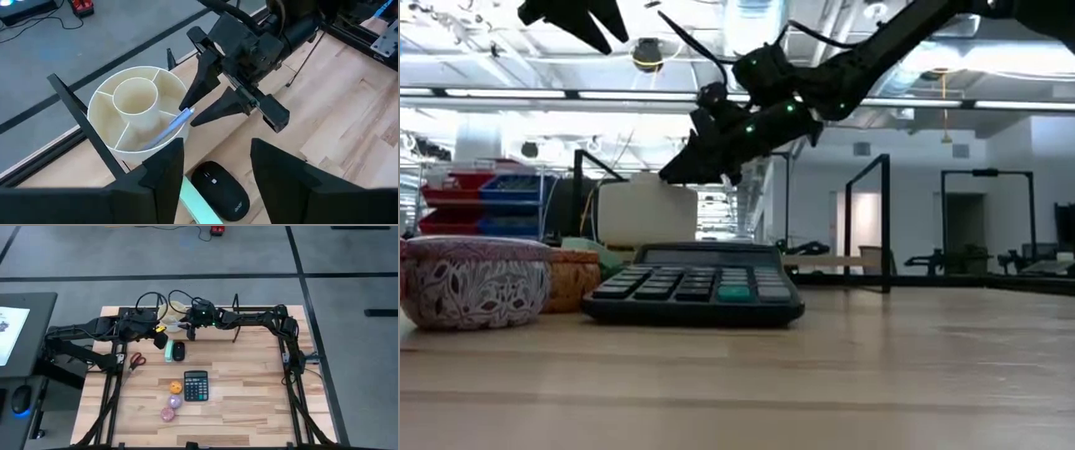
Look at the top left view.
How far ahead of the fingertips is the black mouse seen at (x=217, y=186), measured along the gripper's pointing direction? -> 0.199 metres ahead.
